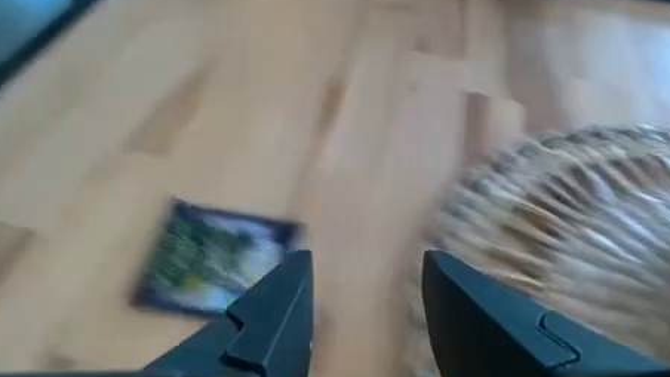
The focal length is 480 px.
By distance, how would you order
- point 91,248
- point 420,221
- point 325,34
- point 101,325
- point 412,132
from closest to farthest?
1. point 101,325
2. point 91,248
3. point 420,221
4. point 412,132
5. point 325,34

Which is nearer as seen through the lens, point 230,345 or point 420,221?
point 230,345

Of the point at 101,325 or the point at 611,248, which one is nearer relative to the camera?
the point at 101,325

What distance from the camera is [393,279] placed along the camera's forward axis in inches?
10.08

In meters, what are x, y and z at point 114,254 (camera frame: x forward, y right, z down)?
(0.250, -0.116, 0.035)

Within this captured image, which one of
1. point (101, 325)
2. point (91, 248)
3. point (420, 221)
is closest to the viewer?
point (101, 325)

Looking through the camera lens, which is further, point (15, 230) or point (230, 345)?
point (15, 230)

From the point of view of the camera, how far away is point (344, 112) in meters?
0.341

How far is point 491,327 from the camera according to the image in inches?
2.81

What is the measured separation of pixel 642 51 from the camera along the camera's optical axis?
43.0 centimetres

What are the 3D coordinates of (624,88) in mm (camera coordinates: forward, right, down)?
(390, 235, -81)

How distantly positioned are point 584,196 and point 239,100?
0.237 meters

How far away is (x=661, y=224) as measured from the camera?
11.48 inches

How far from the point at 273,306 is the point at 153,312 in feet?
0.591

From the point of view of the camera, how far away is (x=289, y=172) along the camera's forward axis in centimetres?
29.9

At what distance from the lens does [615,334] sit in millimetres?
242

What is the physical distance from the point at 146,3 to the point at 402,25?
8.80 inches

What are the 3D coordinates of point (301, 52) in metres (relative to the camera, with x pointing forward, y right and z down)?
(0.383, -0.027, -0.108)

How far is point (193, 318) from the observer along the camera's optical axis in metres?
0.231

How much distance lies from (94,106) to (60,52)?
7.3 cm

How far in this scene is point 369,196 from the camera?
0.292m

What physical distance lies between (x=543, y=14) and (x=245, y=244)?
37.1 cm

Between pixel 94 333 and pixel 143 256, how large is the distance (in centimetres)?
4.5
